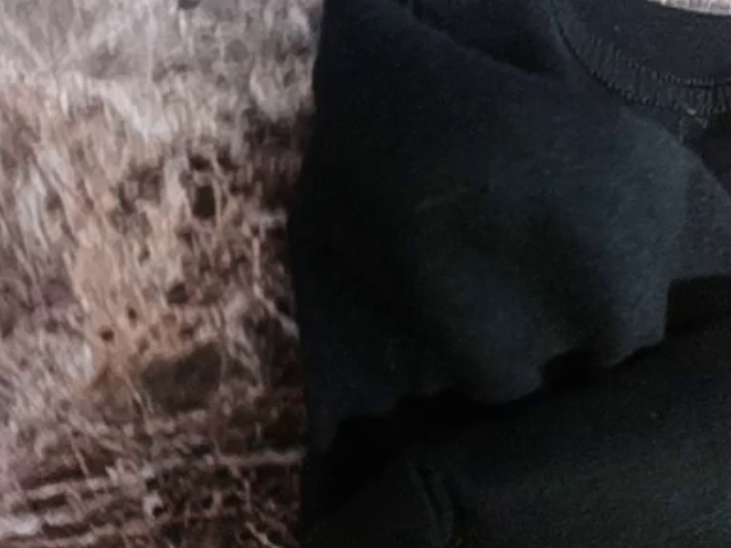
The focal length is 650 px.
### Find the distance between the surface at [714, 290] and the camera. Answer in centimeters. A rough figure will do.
About 12 centimeters

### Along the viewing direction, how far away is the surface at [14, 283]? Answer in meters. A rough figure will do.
About 0.08 meters

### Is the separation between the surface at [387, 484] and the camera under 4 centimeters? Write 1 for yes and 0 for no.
0

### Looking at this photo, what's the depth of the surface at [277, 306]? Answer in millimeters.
About 97 millimeters

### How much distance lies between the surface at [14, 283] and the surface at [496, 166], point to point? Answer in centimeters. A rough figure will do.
About 7 centimeters

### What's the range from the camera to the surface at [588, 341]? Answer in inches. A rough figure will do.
About 4 inches

